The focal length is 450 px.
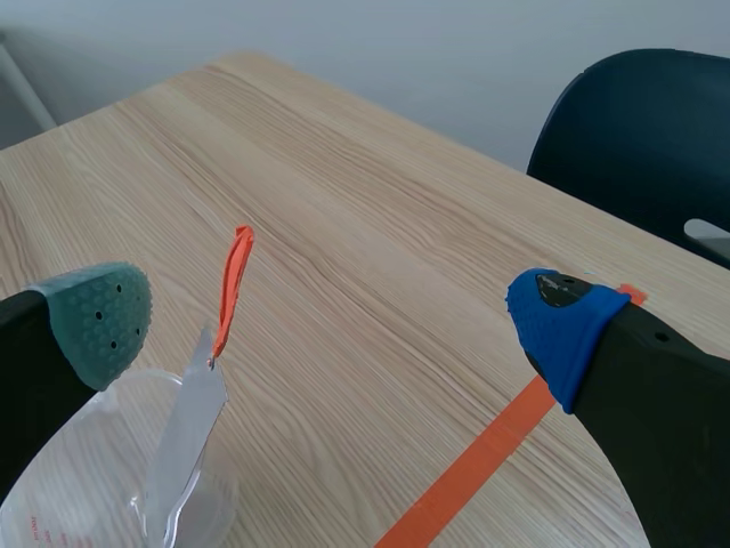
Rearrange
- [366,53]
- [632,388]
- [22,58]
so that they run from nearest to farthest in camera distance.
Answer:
[632,388] < [366,53] < [22,58]

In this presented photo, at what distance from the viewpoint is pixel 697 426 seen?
6.4 centimetres

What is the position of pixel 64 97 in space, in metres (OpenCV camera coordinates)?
(-0.731, -0.414, 1.046)

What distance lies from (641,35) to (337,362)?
0.761 metres

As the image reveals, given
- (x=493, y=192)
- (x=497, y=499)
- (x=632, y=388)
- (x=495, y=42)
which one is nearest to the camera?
(x=632, y=388)

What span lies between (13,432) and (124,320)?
2.9 cm

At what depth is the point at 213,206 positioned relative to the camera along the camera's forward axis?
1.498 ft

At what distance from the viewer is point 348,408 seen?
11.79 inches

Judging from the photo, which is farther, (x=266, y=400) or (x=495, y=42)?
(x=495, y=42)

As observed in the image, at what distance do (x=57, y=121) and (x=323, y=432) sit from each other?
3.952 feet

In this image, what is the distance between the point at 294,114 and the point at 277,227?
0.683 ft

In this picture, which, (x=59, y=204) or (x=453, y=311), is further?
(x=59, y=204)

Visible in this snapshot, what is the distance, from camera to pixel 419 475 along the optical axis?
266mm

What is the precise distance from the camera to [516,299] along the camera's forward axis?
11.0cm

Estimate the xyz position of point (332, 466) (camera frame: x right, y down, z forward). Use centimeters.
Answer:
(-2.4, 12.0, 27.5)

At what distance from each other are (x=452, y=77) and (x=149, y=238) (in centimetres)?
69.0

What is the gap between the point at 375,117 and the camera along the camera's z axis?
541mm

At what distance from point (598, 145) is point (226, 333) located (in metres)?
0.434

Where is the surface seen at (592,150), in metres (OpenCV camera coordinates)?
(0.231, -0.127, 0.463)

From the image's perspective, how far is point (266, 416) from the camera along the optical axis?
30.1 cm

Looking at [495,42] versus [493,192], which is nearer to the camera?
[493,192]

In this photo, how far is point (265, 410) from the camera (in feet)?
0.997

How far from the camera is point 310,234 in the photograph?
1.364ft
